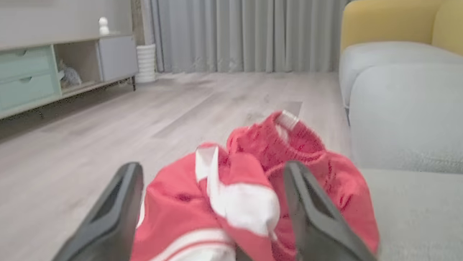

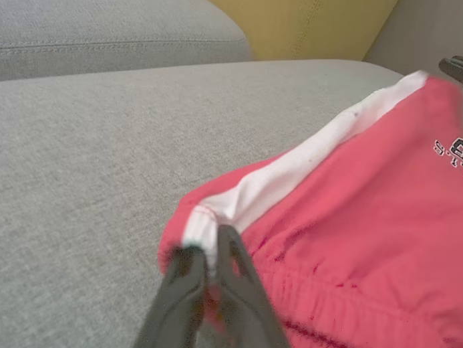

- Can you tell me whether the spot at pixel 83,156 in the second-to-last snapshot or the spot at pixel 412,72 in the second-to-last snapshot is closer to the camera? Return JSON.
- {"value": "spot at pixel 412,72 in the second-to-last snapshot"}
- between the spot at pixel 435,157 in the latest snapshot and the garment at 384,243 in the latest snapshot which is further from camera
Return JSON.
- {"value": "spot at pixel 435,157 in the latest snapshot"}
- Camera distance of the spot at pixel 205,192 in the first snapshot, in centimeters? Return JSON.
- {"value_cm": 32}
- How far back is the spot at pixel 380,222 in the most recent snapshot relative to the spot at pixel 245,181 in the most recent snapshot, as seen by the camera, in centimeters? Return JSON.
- {"value_cm": 3}
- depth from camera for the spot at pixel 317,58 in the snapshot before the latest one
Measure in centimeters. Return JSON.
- {"value_cm": 377}
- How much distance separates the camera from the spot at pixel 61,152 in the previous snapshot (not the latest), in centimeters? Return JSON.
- {"value_cm": 171}
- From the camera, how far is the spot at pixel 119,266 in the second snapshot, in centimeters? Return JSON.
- {"value_cm": 12}
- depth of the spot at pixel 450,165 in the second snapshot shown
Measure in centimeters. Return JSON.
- {"value_cm": 23}
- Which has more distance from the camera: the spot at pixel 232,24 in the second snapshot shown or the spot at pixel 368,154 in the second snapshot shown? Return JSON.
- {"value": "spot at pixel 232,24 in the second snapshot shown"}
